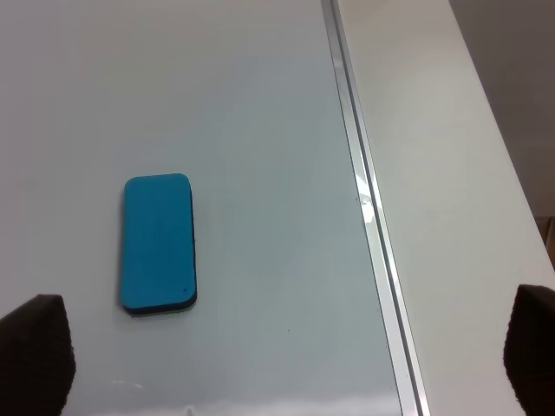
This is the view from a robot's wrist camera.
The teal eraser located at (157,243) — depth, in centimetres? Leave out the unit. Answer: 38.2
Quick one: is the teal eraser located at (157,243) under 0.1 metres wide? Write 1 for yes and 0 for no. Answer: 1
